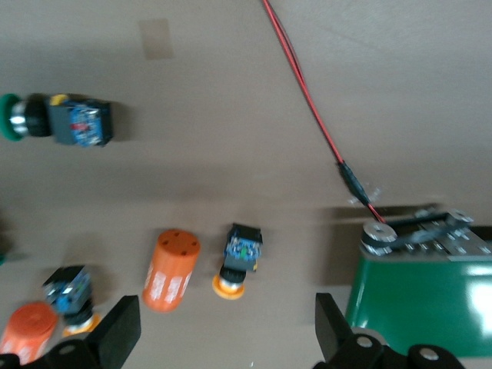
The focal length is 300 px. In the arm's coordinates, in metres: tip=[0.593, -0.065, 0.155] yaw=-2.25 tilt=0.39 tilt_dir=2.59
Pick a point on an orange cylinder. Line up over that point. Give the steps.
Orange cylinder: at (177, 251)
Going straight down, the gripper lands at: (229, 179)
Error right in the image ≈ -0.056 m
Error up in the image ≈ -0.062 m
Image right, in the arm's axes = (cos(yaw), sin(yaw)) = (cos(-2.25), sin(-2.25)) = (-0.628, -0.778)
Image up, in the arm's axes = (-sin(yaw), cos(yaw)) = (0.778, -0.628)
Move = error right * image right + error up * image up = -0.056 * (-0.628, -0.778) + (-0.062) * (0.778, -0.628) = (-0.013, 0.083) m
Target = tip + move = (0.593, -0.065) + (-0.013, 0.083) = (0.580, 0.018) m
Length of the move = sqrt((-0.013)^2 + 0.083^2) = 0.084 m
Lined up before moving (within 0.02 m)? 0.084 >= 0.02, so no
